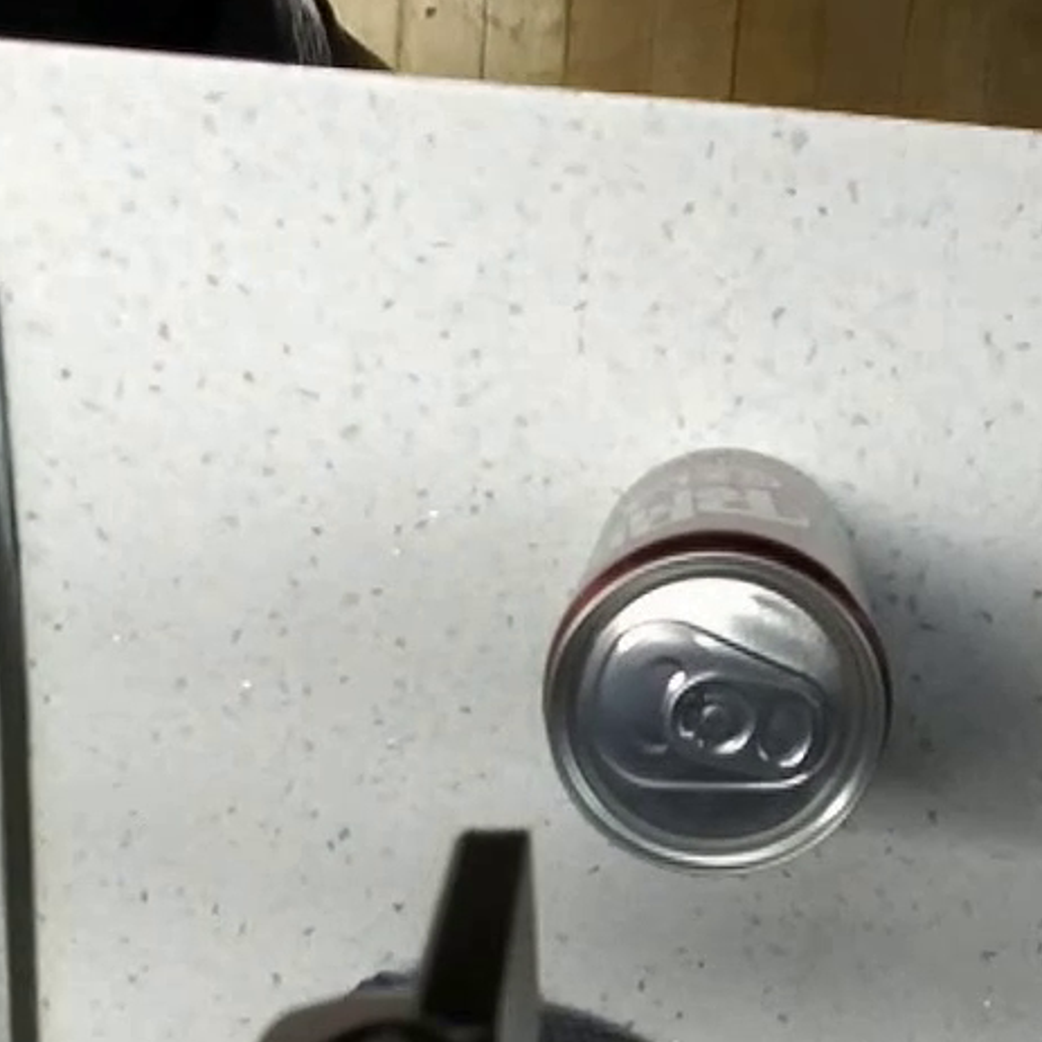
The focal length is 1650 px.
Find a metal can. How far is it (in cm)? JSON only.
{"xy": [716, 683], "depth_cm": 25.7}
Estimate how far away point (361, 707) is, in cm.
37.0
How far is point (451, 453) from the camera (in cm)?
35.1
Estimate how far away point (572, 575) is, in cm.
35.7
